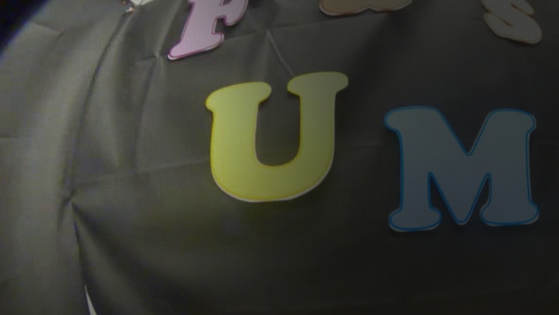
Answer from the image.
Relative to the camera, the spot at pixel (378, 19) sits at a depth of 74.3 cm.
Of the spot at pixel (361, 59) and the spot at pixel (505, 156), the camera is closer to the spot at pixel (505, 156).
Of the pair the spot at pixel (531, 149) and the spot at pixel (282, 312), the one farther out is the spot at pixel (282, 312).
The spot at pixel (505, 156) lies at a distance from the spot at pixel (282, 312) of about 67.6 cm.
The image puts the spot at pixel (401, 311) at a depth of 56.9 cm.
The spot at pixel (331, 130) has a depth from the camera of 68.4 cm.
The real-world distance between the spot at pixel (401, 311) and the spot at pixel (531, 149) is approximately 53.7 cm.
